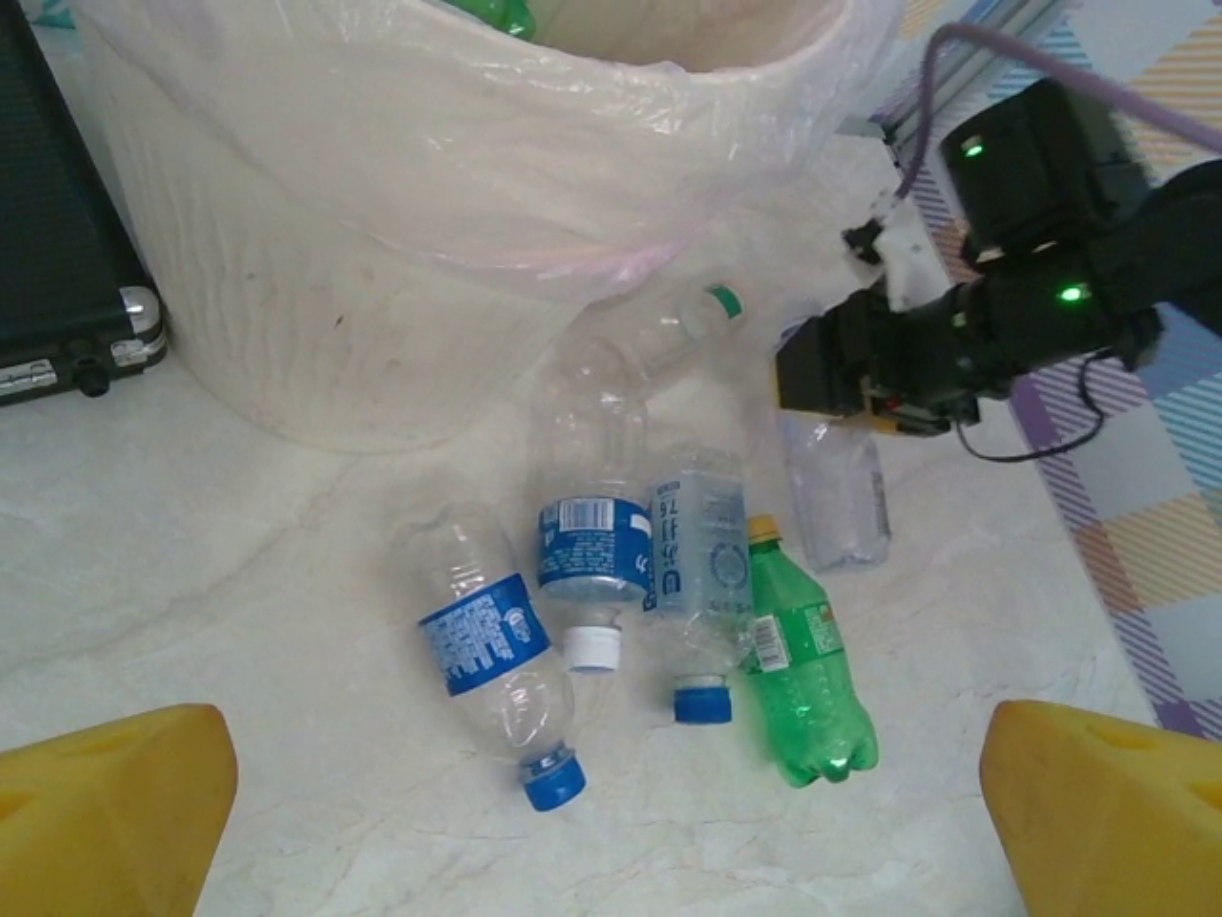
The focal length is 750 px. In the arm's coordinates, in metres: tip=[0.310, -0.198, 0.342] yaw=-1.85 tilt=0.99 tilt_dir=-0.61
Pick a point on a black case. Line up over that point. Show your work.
Black case: pixel (83, 325)
Spot straight below the gripper: (310, 807)
Offset right in the image ≈ -0.134 m
Offset up in the image ≈ 0.192 m
Image right, in the arm's axes = (cos(yaw), sin(yaw)) = (cos(-1.85), sin(-1.85)) = (-0.276, -0.961)
Image up, in the arm's axes = (-sin(yaw), cos(yaw)) = (0.961, -0.276)
Move = offset right × image right + offset up × image up = -0.134 × (-0.276, -0.961) + 0.192 × (0.961, -0.276) = (0.221, 0.076) m
Target = tip + move = (0.310, -0.198) + (0.221, 0.076) = (0.531, -0.122) m
Distance to move = √(0.221² + 0.076²) = 0.234 m
Lined up already (within 0.02 m)? 0.234 ≥ 0.02, so no
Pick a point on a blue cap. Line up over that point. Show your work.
Blue cap: pixel (697, 705)
Spot straight below the gripper: (310, 807)
Offset right in the image ≈ 0.192 m
Offset up in the image ≈ 0.051 m
Image right, in the arm's axes = (cos(yaw), sin(yaw)) = (cos(-1.85), sin(-1.85)) = (-0.276, -0.961)
Image up, in the arm's axes = (-sin(yaw), cos(yaw)) = (0.961, -0.276)
Move = offset right × image right + offset up × image up = 0.192 × (-0.276, -0.961) + 0.051 × (0.961, -0.276) = (-0.004, -0.199) m
Target = tip + move = (0.310, -0.198) + (-0.004, -0.199) = (0.306, -0.397) m
Distance to move = √((-0.004)² + (-0.199)²) = 0.199 m
Lined up already (within 0.02 m)? 0.199 ≥ 0.02, so no
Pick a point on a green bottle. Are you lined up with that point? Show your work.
Green bottle: pixel (821, 730)
Spot straight below the gripper: (310, 807)
Offset right in the image ≈ 0.266 m
Offset up in the image ≈ 0.040 m
Image right, in the arm's axes = (cos(yaw), sin(yaw)) = (cos(-1.85), sin(-1.85)) = (-0.276, -0.961)
Image up, in the arm's axes = (-sin(yaw), cos(yaw)) = (0.961, -0.276)
Move = offset right × image right + offset up × image up = 0.266 × (-0.276, -0.961) + 0.040 × (0.961, -0.276) = (-0.035, -0.267) m
Target = tip + move = (0.310, -0.198) + (-0.035, -0.267) = (0.275, -0.465) m
Distance to move = √((-0.035)² + (-0.267)²) = 0.269 m
Lined up (within 0.02 m)? 0.269 ≥ 0.02, so no
